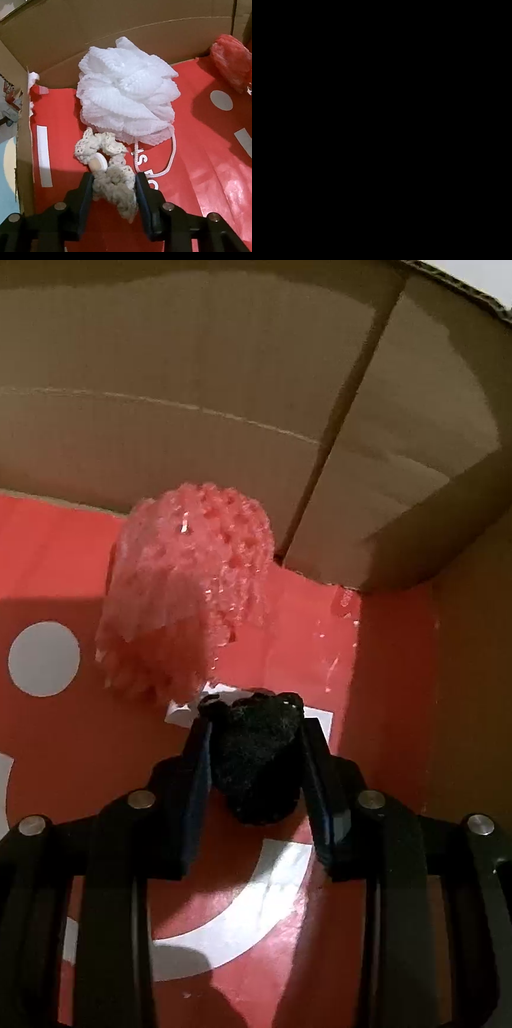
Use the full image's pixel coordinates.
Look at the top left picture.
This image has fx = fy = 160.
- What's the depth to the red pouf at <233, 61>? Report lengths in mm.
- 145 millimeters.
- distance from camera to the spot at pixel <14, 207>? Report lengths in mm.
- 139 millimeters.
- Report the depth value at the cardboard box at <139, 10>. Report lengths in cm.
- 12.5 centimeters.
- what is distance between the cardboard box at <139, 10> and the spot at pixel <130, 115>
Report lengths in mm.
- 107 millimeters.
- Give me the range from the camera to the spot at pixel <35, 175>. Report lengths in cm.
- 10.0 centimeters.
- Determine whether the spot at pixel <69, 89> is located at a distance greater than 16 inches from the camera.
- No.
